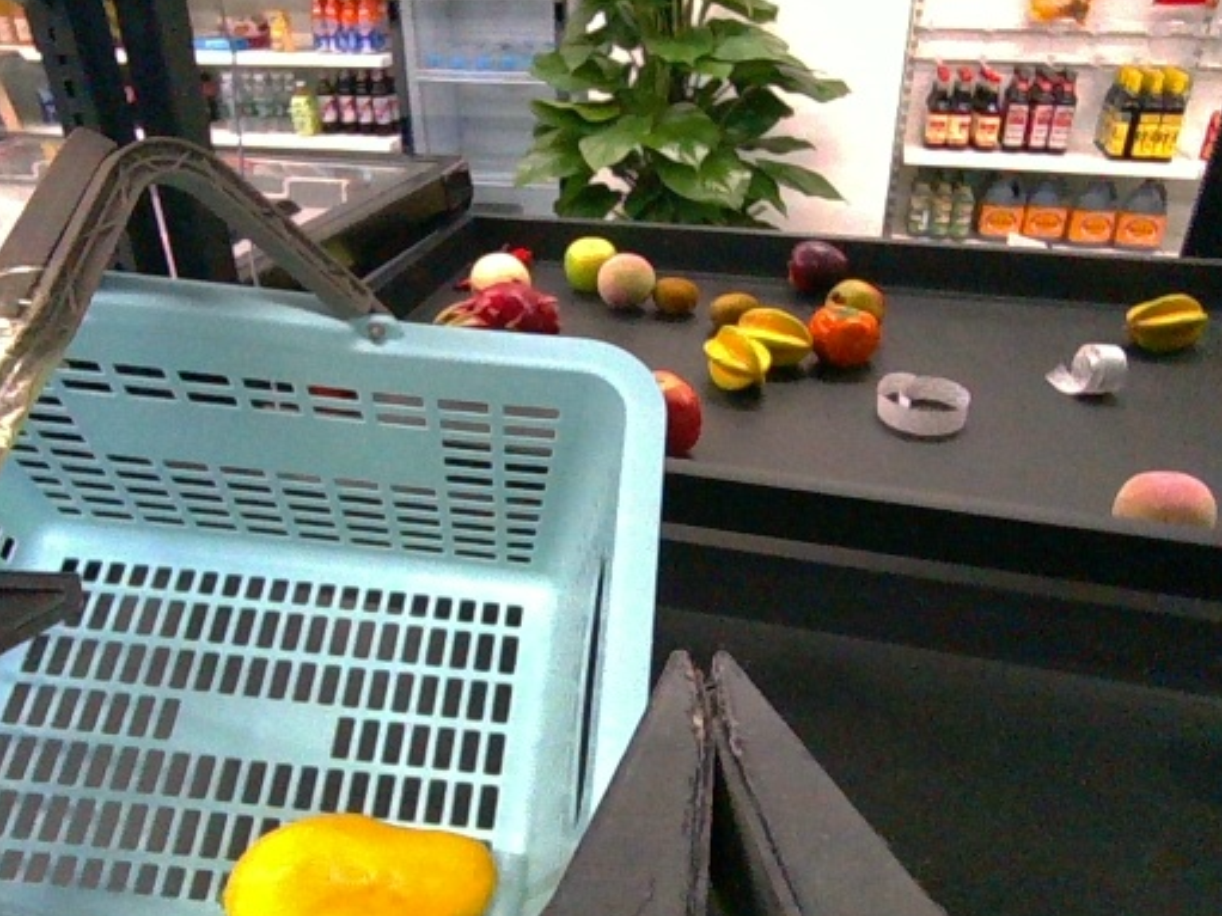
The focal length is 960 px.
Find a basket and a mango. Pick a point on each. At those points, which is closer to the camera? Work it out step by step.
Basket: pixel (312, 568), depth ≈ 55.8 cm
Mango: pixel (359, 888), depth ≈ 43.4 cm
Depths: 43.4 < 55.8
Answer: mango
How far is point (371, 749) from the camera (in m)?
0.518
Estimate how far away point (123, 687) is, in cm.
51.8
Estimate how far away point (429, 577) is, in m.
0.561
